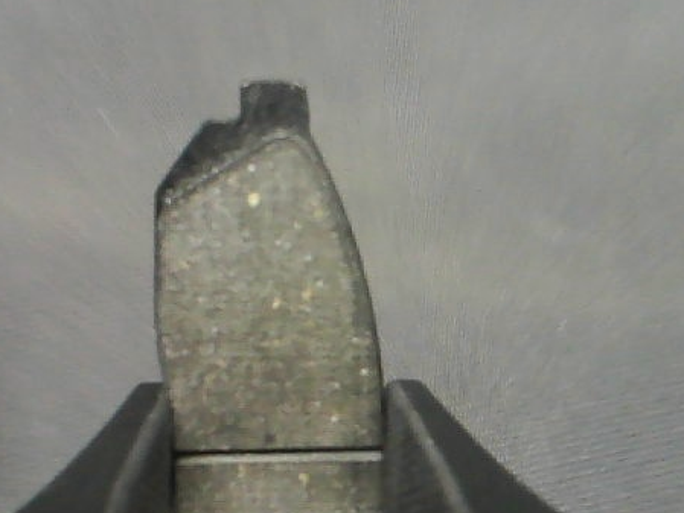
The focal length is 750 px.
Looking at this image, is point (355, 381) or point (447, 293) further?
point (447, 293)

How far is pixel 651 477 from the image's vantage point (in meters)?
0.277

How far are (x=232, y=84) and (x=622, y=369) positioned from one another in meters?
0.178

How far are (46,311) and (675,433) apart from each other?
22.5 cm

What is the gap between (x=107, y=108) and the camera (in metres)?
0.269

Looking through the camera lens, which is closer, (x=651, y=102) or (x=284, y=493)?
(x=284, y=493)

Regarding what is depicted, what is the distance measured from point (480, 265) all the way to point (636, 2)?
0.140 metres

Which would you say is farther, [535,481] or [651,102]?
[651,102]

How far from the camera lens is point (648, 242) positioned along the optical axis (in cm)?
30.0

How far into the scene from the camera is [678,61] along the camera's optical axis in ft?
1.067

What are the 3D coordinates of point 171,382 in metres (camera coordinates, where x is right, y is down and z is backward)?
(-0.027, 0.020, -0.116)

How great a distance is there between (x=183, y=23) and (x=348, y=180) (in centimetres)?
8.8

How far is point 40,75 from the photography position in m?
0.268

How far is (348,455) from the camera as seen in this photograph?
11.7cm

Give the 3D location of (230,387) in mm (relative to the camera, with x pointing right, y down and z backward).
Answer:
(-17, 20, -117)

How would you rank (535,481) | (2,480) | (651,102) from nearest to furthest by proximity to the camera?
(2,480)
(535,481)
(651,102)

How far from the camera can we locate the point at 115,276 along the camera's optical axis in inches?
10.04

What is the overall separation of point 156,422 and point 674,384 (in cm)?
23.4

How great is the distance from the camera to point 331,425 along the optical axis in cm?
11.8

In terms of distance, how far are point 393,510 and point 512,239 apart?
0.193 m

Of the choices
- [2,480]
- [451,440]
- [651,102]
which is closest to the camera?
[451,440]

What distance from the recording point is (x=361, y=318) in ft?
0.393

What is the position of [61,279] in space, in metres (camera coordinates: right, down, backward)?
(-0.096, 0.008, -0.251)
